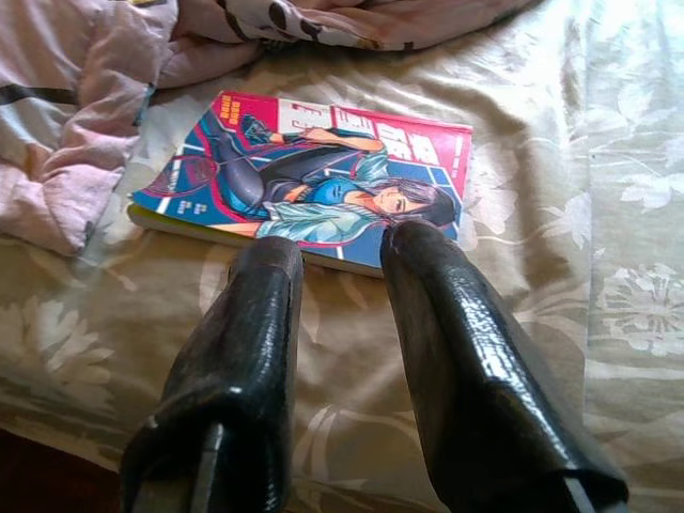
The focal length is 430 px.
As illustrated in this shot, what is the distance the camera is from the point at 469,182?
1.029 ft

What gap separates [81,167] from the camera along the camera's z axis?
0.301 meters

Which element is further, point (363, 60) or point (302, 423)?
point (363, 60)

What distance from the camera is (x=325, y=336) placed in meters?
0.242

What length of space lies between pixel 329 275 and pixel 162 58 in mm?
225

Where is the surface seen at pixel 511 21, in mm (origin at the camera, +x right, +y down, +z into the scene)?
(192, -254, 459)

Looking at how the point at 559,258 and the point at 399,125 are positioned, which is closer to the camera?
the point at 559,258

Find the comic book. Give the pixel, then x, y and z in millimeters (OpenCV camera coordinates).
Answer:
(322, 182), at (-10, -51, 302)

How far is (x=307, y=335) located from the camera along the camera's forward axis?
24.3 centimetres

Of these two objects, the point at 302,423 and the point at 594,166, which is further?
the point at 594,166

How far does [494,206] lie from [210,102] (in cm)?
26.2

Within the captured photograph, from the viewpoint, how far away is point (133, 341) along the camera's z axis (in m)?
0.263

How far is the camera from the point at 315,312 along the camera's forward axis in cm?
24.9

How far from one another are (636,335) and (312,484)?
211 mm

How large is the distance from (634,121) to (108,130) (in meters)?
0.423

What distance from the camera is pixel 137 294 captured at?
268 mm

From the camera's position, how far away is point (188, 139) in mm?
329

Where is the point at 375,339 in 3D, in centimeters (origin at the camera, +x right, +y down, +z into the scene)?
(2.2, 4.7, 24.0)
